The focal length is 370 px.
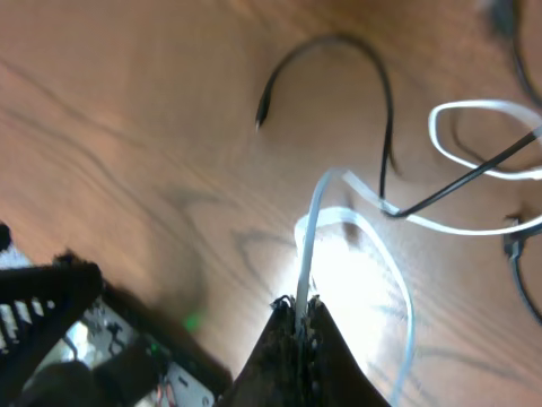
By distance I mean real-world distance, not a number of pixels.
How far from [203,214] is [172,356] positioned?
17.8 cm

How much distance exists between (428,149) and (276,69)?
168 millimetres

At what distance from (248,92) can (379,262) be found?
8.58 inches

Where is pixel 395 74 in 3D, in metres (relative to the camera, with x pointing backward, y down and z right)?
(-0.318, -0.115, 0.111)

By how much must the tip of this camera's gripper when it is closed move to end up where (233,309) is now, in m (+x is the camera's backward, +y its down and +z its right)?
(-0.333, 0.088, -0.049)

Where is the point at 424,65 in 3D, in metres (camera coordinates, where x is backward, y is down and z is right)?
(-0.307, -0.120, 0.132)

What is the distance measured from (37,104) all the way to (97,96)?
120mm

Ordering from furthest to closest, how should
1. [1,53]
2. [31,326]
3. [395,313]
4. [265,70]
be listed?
[1,53]
[265,70]
[395,313]
[31,326]

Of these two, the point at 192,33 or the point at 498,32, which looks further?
the point at 192,33

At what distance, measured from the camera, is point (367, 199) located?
0.343 metres

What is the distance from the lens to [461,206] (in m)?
0.307

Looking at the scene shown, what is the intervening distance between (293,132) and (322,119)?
1.30 inches

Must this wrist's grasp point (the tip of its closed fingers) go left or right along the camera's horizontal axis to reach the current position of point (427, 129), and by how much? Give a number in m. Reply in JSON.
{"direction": "right", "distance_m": 0.132}

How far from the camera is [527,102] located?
27.7 cm

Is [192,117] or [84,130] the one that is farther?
[84,130]

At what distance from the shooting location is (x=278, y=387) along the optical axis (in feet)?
0.189

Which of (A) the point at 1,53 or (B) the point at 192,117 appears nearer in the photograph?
(B) the point at 192,117

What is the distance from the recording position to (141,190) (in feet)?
1.530

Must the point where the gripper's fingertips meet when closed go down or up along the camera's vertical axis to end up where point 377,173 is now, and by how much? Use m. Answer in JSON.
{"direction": "up", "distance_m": 0.062}

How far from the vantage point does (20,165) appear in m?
0.567

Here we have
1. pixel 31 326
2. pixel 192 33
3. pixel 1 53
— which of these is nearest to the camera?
pixel 31 326

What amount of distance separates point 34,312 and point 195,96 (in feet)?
1.020

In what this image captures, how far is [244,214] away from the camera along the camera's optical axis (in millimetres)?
405

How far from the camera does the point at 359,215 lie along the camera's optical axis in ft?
1.141

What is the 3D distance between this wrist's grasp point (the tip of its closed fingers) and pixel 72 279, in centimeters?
10.8

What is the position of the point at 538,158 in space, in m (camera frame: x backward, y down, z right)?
(-0.278, -0.036, 0.214)

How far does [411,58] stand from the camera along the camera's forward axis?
311mm
